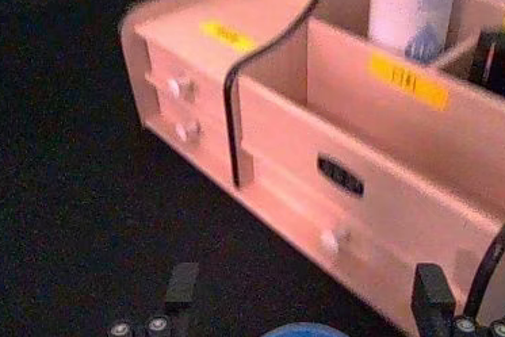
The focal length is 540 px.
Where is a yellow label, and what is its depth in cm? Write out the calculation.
Pixel: (386, 69)
Edge pixels: (370, 62), (447, 100)
Size in pixels = √((447 - 370)² + (100 - 62)²) = 86 px
Actual size ≈ 4.8 cm
Distance = focal length · actual size / size in pixels = 540 · 4.8 / 86 = 30.1 cm
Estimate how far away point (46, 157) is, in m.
0.39
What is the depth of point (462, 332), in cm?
13.3
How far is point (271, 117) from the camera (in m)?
0.29
